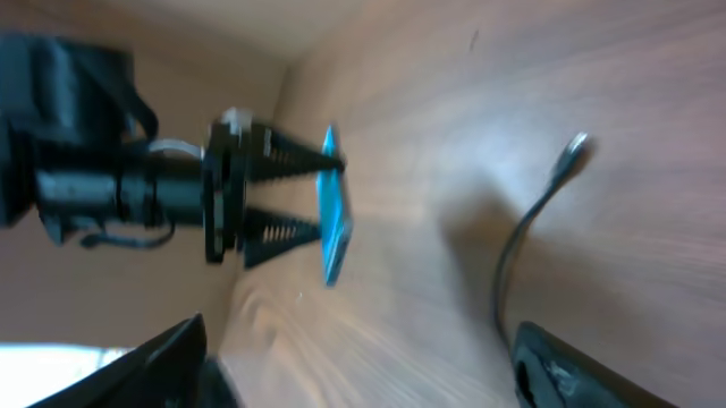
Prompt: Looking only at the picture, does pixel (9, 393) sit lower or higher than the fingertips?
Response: lower

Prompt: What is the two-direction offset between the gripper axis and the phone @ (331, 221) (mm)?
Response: 21 millimeters to the left; 52 millimeters down

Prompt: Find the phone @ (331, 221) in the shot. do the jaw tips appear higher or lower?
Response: lower

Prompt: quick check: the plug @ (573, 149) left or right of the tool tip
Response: right

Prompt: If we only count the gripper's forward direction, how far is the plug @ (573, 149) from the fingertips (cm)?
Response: 19.9 centimeters

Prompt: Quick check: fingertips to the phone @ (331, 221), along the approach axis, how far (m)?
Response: 0.165 meters

